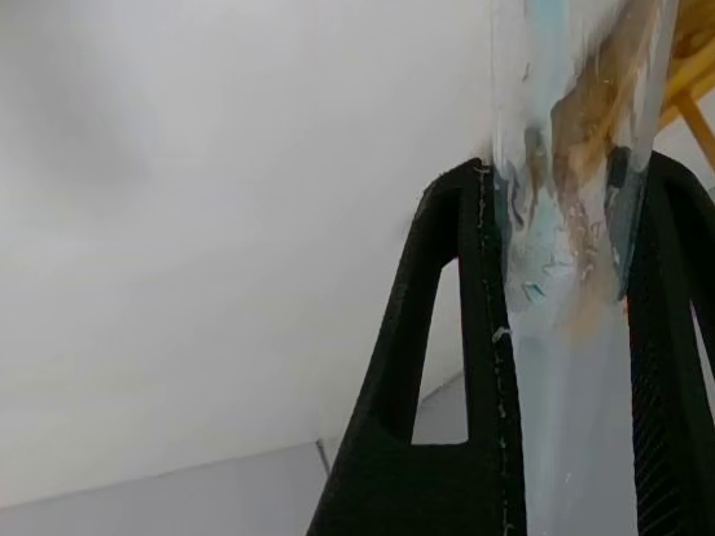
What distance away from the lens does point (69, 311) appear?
36.8 centimetres

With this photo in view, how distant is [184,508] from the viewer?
0.65 meters

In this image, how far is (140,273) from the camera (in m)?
0.36

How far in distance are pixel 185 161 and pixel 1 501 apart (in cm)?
37.0

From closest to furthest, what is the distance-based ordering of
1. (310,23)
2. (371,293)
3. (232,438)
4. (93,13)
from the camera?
1. (93,13)
2. (310,23)
3. (371,293)
4. (232,438)

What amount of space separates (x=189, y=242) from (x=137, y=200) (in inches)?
1.76

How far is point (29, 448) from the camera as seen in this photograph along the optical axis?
0.51m

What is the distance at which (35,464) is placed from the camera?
53.3 cm

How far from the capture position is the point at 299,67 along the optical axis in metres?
0.27

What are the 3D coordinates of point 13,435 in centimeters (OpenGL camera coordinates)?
(-17.6, -8.6, -47.7)

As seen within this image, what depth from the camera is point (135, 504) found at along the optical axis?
630 millimetres

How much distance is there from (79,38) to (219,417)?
1.269 ft

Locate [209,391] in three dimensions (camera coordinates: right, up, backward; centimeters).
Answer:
(-8.5, -7.3, -52.8)

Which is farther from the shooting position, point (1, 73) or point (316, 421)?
point (316, 421)

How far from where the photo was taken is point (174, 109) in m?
0.27

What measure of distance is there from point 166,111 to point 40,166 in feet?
0.13

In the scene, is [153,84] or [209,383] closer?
[153,84]

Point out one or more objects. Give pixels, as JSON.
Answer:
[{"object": "thin clear blue-pigment glass tube", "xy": [582, 4]}]
